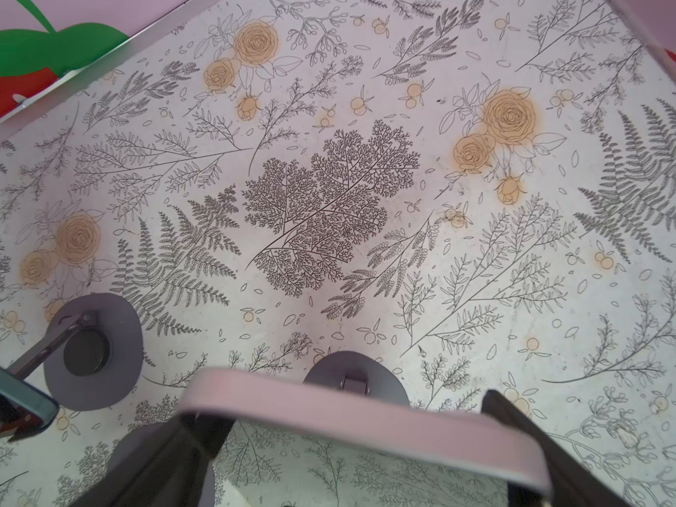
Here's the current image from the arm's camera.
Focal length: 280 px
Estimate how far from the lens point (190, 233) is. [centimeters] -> About 23.6 centimeters
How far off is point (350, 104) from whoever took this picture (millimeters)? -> About 233 millimeters
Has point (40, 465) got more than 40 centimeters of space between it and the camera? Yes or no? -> No
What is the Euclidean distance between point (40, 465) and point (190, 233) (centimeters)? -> About 20.0 centimeters
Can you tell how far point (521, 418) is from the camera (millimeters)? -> About 77 millimeters
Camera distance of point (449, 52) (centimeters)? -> About 22.9 centimeters
